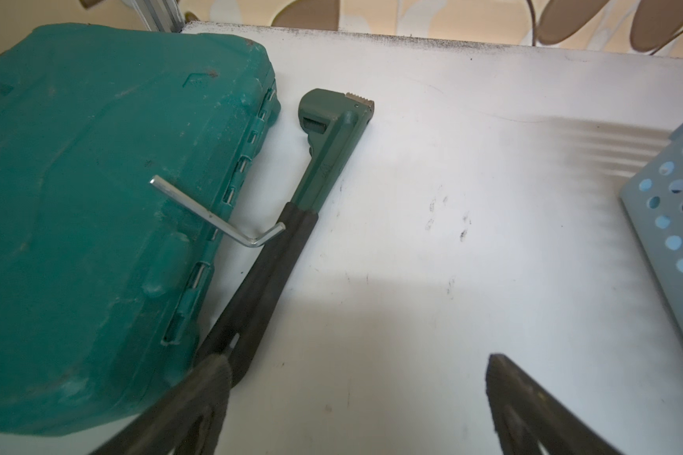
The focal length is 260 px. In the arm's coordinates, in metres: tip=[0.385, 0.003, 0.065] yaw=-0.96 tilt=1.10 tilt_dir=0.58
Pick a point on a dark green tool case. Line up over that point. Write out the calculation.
Dark green tool case: pixel (114, 107)
Spot straight below the gripper: (352, 384)
Offset right in the picture ≈ -0.150 m
Offset up in the picture ≈ 0.132 m
Picture right, in the arm's axes = (cos(yaw), sin(yaw)) = (cos(-0.96), sin(-0.96)) = (0.574, -0.819)
Picture up, in the arm's axes = (-sin(yaw), cos(yaw)) = (0.819, 0.574)
Move = offset right × picture right + offset up × picture up = -0.150 × (0.574, -0.819) + 0.132 × (0.819, 0.574) = (0.022, 0.199) m
Target = tip + move = (0.385, 0.003) + (0.022, 0.199) = (0.407, 0.202) m
Distance to move = √(0.022² + 0.199²) = 0.200 m
Lined up to begin with (within 0.02 m)? 0.200 ≥ 0.02, so no
